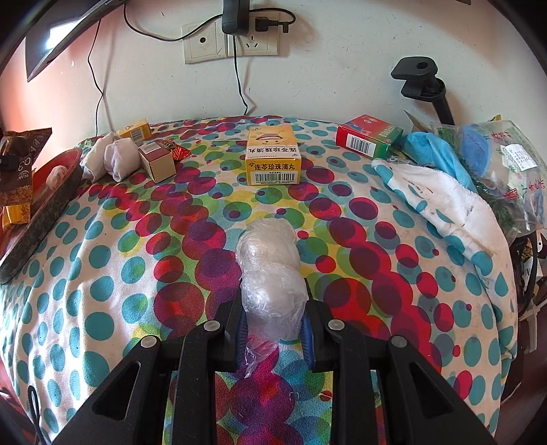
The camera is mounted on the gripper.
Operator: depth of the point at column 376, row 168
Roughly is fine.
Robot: around 8 inches
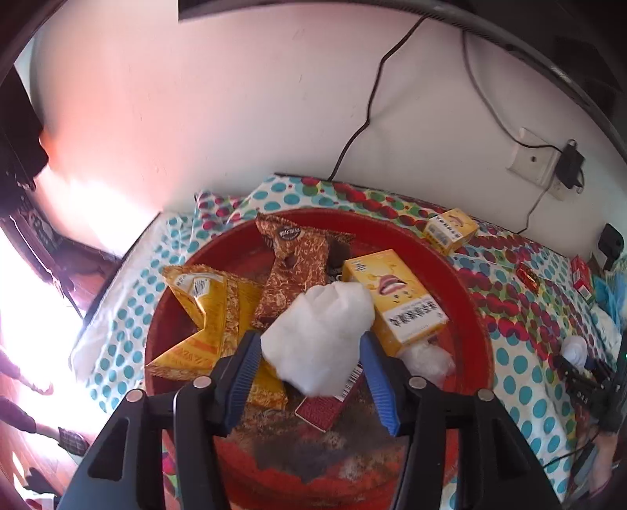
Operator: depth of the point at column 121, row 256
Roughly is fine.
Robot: around 35 inches
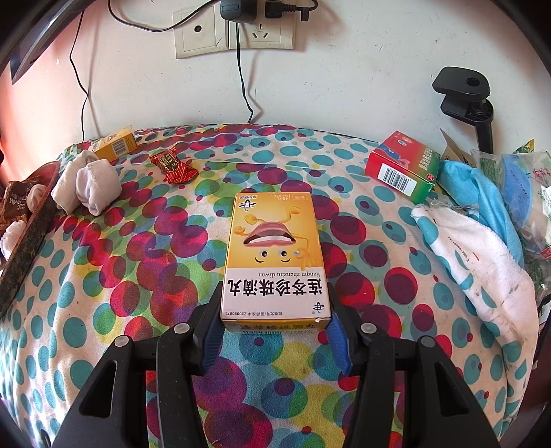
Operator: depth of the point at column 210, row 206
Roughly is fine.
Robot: around 7 inches
